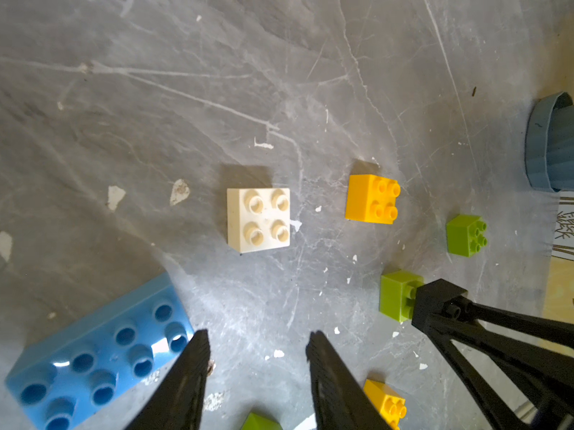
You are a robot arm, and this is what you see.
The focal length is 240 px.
In a depth map where nearer surfaces are rendered brighter, which of the green brick at (465, 235) or the white brick at (259, 219) would appear darker?

the green brick

After the wrist spins the camera half a turn around its viewing axis, where would the white brick at (259, 219) be relative to the yellow brick at (372, 199): left or right?

right

Which way must the camera pan, right or left, for the long blue brick at (99, 357) to arrive at the middle of the frame?

left

Which side of the green brick at (465, 235), right or left as the camera sees it, would you poke so that it slides closer to the white brick at (259, 219)?

right

In the camera's image, would moving the yellow brick at (372, 199) straight to the left head it toward the long blue brick at (99, 357)?

yes

If the image were displayed upside down on a monitor, which of the long blue brick at (99, 357) or the green brick at (465, 235) would a viewer see further down the screen?

the green brick

